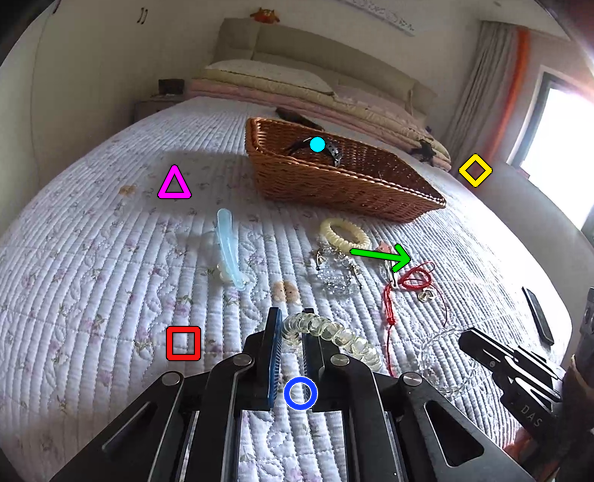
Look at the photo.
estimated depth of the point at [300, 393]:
11.3 centimeters
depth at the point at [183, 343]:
11.4 centimeters
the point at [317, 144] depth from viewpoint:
24.4 centimeters
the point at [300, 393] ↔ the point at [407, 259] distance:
20.2 centimeters
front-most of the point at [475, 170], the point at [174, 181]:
the point at [174, 181]
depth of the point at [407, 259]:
25.5 centimeters
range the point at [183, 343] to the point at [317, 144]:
22.9 centimeters
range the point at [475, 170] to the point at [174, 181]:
233.1 centimeters
